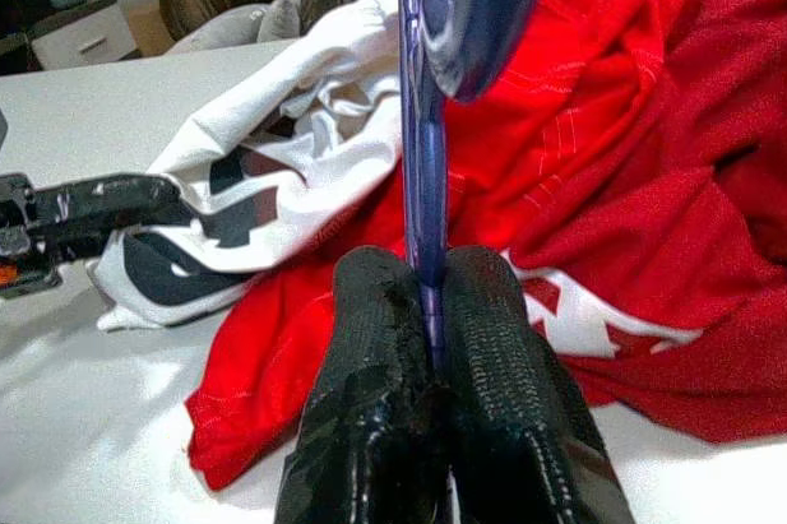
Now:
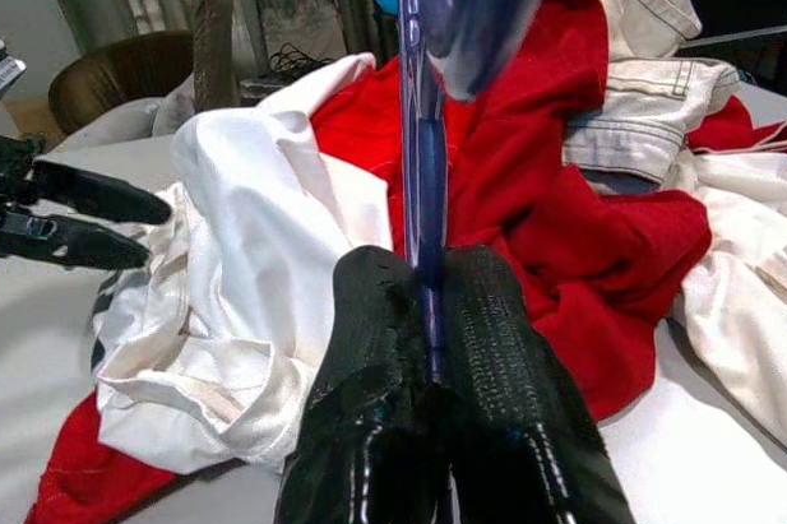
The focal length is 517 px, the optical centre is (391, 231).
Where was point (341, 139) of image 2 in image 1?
hidden
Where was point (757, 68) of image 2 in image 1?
out of view
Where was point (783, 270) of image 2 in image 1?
out of view
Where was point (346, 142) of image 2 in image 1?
hidden
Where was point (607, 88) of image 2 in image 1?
out of view
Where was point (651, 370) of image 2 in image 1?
out of view
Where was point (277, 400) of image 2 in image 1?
hidden
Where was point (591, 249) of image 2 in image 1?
out of view
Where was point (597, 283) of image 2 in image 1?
out of view
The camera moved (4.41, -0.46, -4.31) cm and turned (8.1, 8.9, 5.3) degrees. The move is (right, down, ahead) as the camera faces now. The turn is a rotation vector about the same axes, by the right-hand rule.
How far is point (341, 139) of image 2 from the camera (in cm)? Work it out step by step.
Same point in image 1: hidden, so can't triangulate
Estimated depth ≈ 37.0 cm
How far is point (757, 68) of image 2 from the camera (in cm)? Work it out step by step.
Same point in image 1: out of view, so can't triangulate
Estimated depth ≈ 92.1 cm
